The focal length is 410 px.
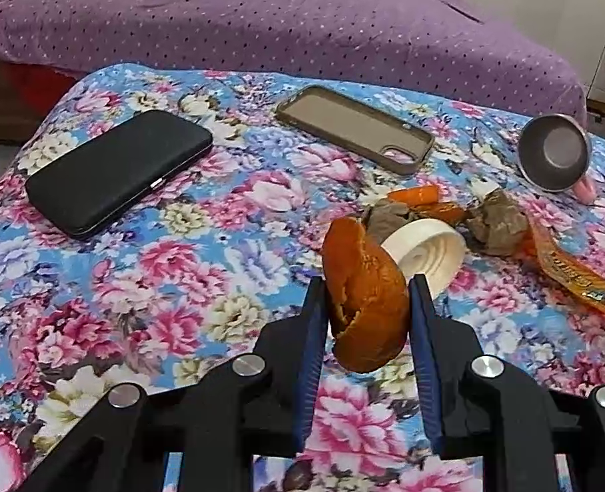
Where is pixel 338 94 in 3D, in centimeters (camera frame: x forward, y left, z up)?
(41.2, -3.6, 15.9)

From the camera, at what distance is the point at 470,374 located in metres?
0.074

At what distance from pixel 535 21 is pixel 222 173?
255.7 cm

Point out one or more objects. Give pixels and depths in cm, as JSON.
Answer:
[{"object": "black phone", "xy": [120, 170], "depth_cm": 28.1}, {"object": "orange snack wrapper", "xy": [580, 281], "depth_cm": 25.3}, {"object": "purple bed", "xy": [247, 25], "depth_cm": 87.5}, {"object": "floral table", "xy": [132, 297], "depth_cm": 21.9}, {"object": "cream round lid", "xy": [422, 255], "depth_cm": 21.1}, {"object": "tipped pink mug", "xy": [556, 154], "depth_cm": 34.7}]

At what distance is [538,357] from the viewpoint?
0.209 metres

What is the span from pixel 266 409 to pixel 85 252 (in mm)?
209

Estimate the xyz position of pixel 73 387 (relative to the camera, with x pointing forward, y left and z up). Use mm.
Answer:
(168, 111, -71)

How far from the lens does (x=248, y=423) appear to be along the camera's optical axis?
0.235 ft

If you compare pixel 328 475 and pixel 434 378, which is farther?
pixel 328 475

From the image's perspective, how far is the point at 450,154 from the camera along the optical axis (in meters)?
0.372

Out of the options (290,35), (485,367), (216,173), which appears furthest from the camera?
(290,35)

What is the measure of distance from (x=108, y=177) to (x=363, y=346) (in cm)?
24.1

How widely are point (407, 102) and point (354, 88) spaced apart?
6.3cm

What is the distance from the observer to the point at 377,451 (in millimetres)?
171

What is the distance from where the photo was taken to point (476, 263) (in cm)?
26.8

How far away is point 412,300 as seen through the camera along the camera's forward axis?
0.108 metres

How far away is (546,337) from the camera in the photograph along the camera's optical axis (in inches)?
8.66

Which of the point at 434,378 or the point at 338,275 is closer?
the point at 434,378
